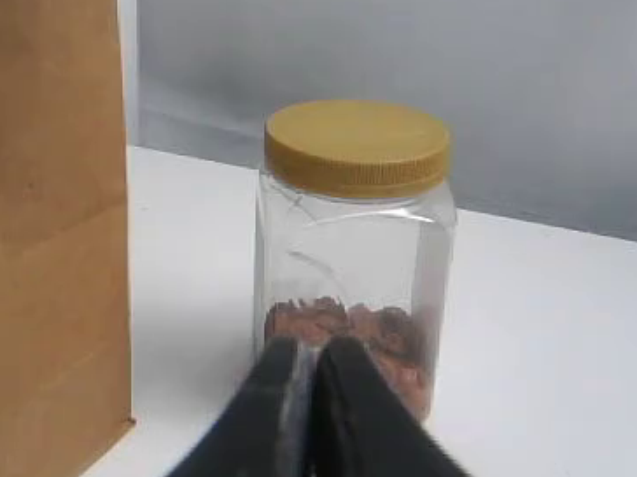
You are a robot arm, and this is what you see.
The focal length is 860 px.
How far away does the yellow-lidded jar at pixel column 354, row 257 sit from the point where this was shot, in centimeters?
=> about 41.3 cm
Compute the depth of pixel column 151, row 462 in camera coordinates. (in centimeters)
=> about 43.9 cm
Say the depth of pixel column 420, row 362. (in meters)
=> about 0.452 m
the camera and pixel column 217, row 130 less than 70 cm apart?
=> no
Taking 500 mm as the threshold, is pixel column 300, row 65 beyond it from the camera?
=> yes
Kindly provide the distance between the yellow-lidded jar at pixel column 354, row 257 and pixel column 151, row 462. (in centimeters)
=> about 14.7 cm
